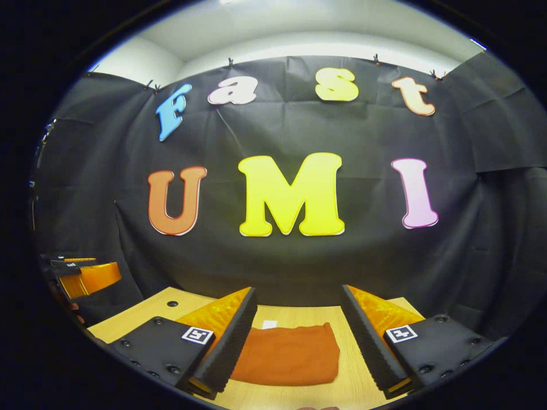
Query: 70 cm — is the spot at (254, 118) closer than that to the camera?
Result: Yep
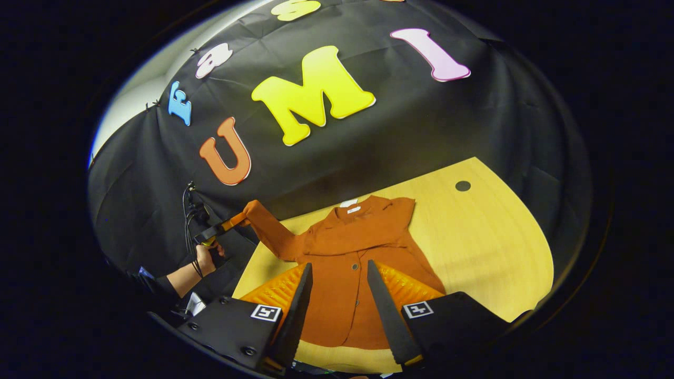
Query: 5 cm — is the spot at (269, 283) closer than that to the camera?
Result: Nope
